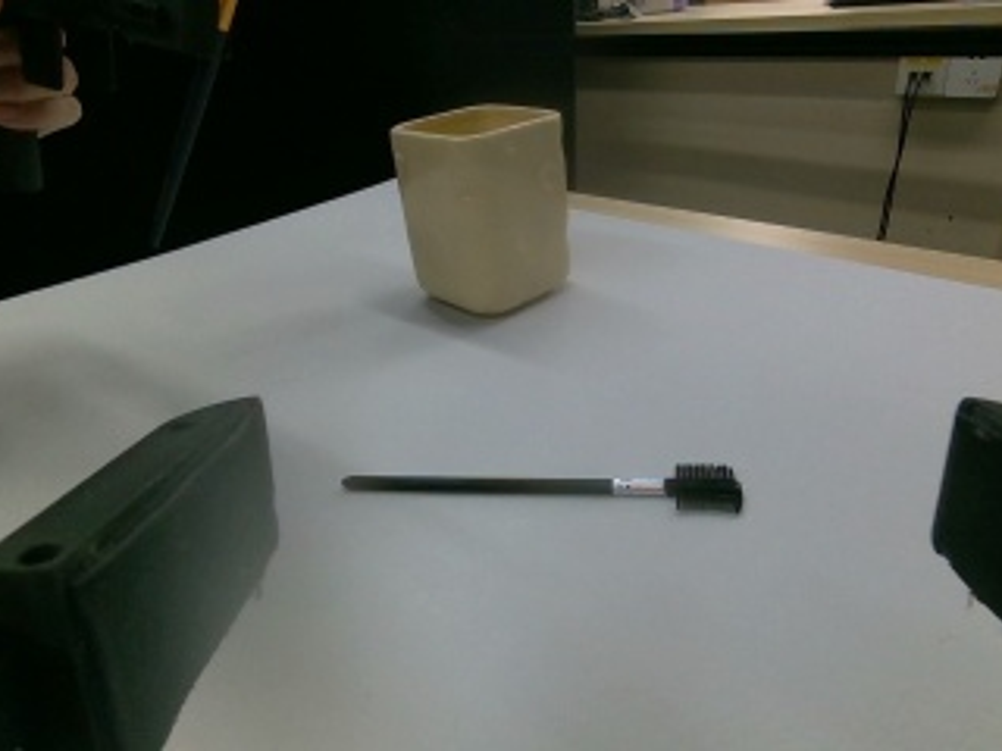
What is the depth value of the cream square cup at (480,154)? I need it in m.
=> Somewhere near 0.37m.
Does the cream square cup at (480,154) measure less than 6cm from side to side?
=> no
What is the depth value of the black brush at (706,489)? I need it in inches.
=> The black brush at (706,489) sits about 10in away.
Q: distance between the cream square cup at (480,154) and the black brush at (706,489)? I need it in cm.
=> Looks like 21cm.
